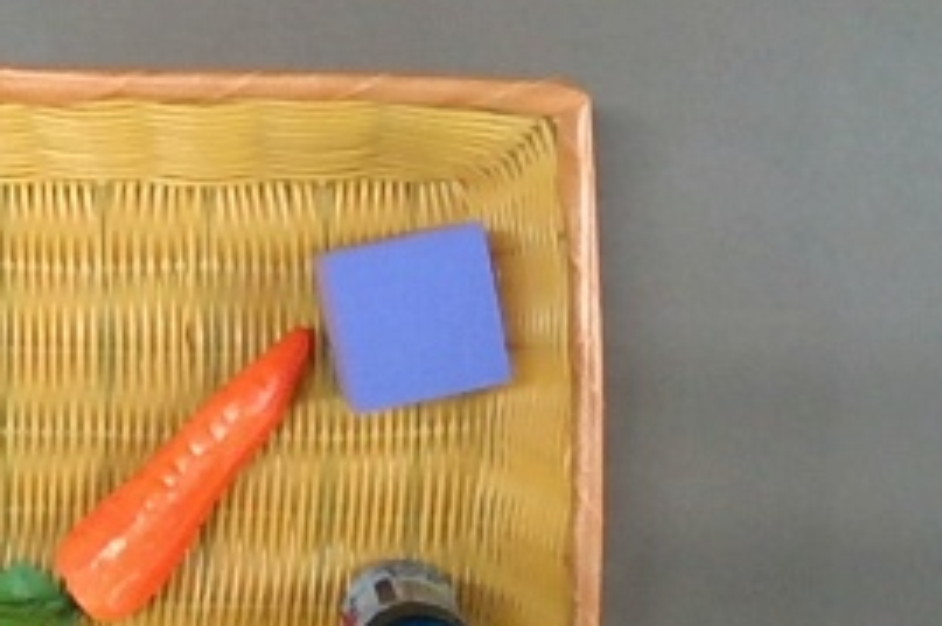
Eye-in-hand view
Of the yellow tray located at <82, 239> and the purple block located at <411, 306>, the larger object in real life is the yellow tray.
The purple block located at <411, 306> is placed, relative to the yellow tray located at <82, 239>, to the right in this shot.
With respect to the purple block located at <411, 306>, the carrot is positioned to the left in the frame.
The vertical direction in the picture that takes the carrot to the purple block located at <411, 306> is up.
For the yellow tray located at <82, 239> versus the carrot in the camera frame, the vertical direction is up.
